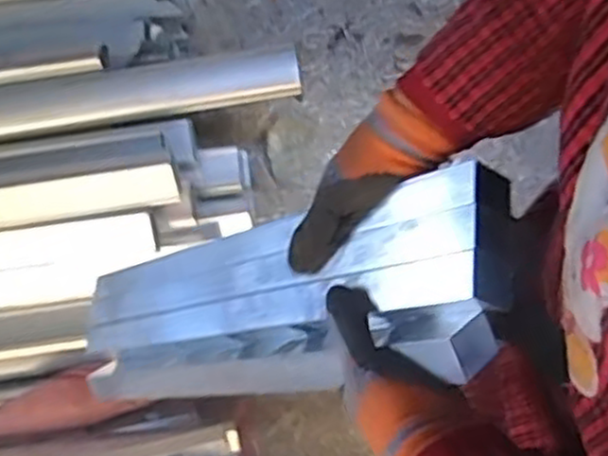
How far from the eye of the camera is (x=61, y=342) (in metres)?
1.256

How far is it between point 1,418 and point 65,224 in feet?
1.094

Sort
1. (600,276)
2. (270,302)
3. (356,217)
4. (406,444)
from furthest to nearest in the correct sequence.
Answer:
(270,302), (356,217), (406,444), (600,276)

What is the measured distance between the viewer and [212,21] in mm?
1490

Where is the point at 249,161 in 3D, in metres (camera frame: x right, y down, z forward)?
(-0.102, -0.124, 1.382)

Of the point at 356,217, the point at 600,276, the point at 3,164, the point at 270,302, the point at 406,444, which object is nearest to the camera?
the point at 600,276

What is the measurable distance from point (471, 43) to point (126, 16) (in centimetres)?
104.5

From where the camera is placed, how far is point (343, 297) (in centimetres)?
51.9

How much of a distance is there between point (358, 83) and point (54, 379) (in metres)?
0.782

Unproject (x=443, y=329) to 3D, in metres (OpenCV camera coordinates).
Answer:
(0.090, 0.065, 0.478)

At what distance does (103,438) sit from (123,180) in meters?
0.423

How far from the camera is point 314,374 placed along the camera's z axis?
549 mm

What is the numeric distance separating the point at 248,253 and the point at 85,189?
1.994 ft

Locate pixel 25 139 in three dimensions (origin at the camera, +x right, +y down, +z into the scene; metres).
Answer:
(-0.467, -0.148, 1.236)

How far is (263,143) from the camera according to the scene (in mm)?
1442

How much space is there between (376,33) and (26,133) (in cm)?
69.8

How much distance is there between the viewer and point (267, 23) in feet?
4.949

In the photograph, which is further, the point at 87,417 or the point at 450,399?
the point at 87,417

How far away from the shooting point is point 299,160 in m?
1.419

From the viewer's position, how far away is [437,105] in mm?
487

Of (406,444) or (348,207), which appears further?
(348,207)

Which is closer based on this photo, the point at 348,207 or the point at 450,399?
the point at 450,399

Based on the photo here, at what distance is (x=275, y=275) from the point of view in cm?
59.9
